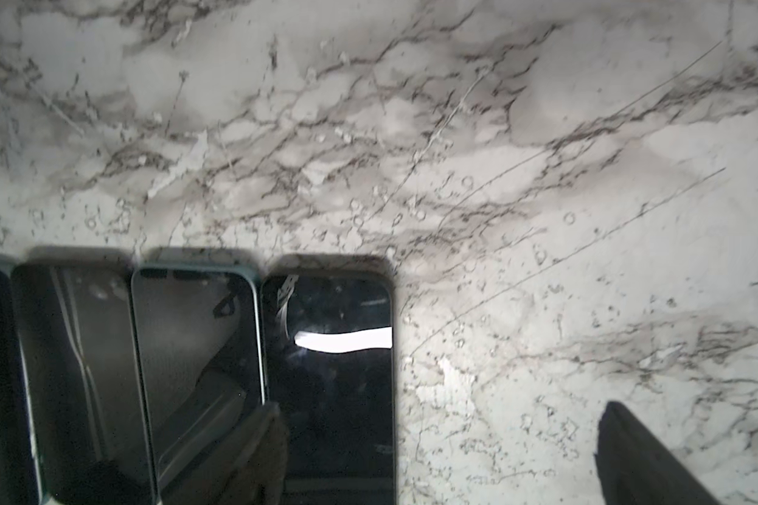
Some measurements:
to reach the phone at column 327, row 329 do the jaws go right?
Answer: nope
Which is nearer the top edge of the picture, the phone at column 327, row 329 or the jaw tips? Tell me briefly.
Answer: The phone at column 327, row 329 is nearer the top of the picture than the jaw tips.
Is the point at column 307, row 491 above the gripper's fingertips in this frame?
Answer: Nope.
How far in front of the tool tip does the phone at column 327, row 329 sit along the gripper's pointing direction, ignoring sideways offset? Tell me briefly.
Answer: About 0.102 m.
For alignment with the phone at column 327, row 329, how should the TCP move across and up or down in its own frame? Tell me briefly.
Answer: The gripper should go 0.056 m left and 0.067 m down.
